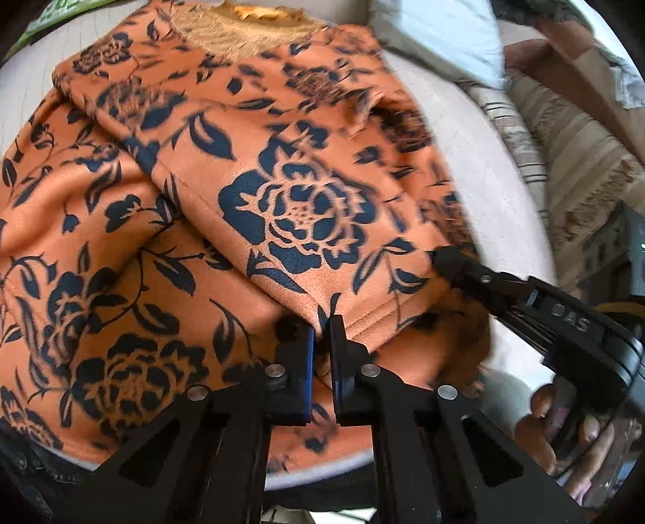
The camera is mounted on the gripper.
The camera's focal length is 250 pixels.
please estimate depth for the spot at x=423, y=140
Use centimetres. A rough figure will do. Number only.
22
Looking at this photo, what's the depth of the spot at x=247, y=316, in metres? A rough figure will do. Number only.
0.13
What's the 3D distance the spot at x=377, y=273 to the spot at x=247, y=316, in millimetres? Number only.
76
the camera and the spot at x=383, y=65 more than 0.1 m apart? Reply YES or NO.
YES
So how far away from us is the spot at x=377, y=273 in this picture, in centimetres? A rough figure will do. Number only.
14
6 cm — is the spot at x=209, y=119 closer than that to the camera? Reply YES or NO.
NO
